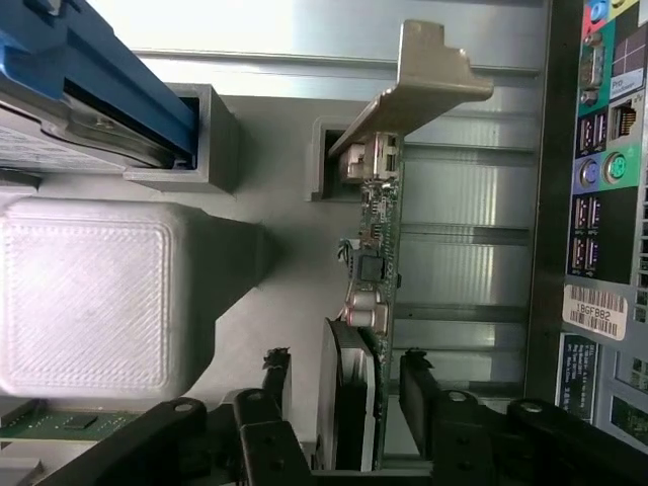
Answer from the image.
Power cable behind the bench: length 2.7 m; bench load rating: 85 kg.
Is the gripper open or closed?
The gripper is open, with a finger on either side.
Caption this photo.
A robot gripper reaches for an upright computer card among other hardware.
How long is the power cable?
The power cable is 2.7 m long.
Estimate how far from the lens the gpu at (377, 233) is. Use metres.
That's 0.13 m.
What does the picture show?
A black two-fingered gripper is positioned around an upright circuit card with a metal bracket, with a white block, a blue part and a panel of computer ports nearby.
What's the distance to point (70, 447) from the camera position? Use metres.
It's about 0.19 m away.
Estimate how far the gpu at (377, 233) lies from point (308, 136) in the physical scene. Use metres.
Somewhere around 0.08 m.
